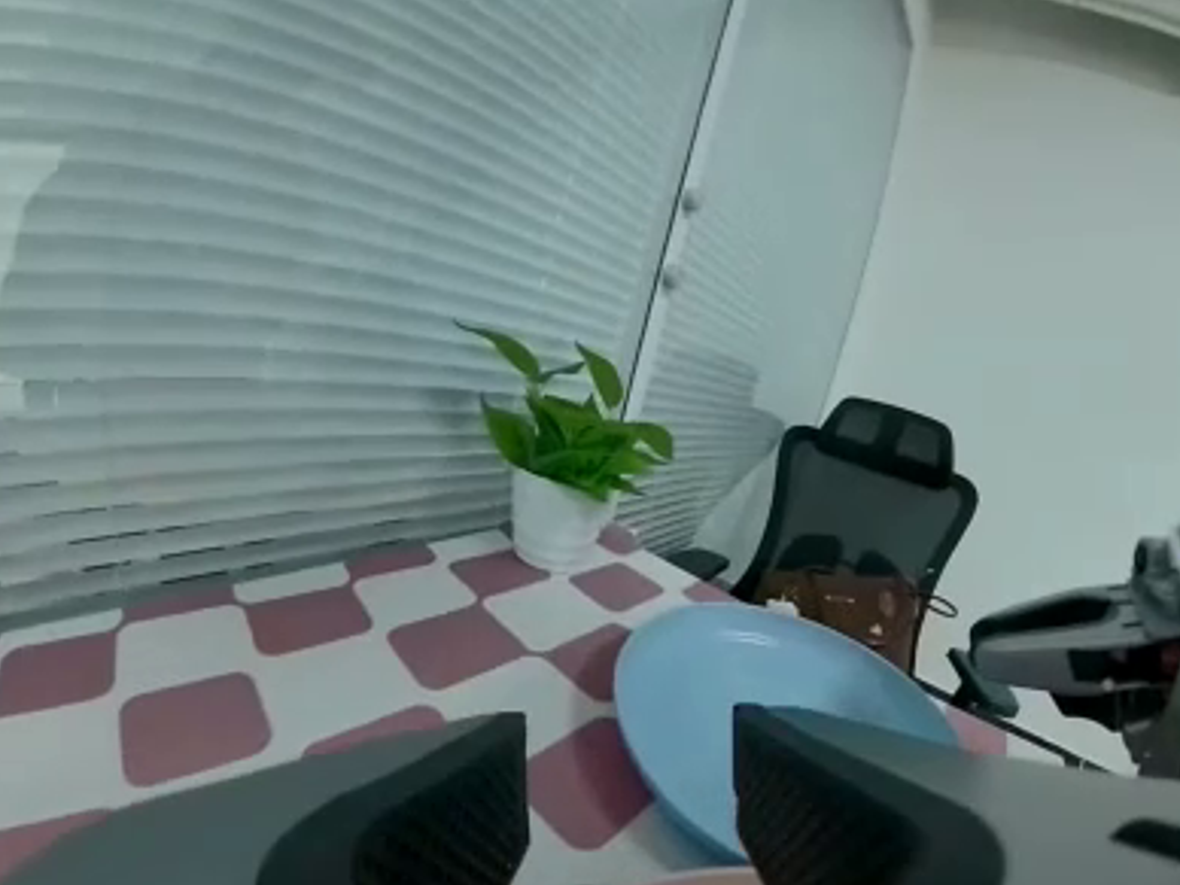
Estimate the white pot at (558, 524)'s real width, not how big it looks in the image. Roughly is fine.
8 cm
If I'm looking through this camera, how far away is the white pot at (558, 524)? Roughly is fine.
42 cm
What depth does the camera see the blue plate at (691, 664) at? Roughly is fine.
34 cm
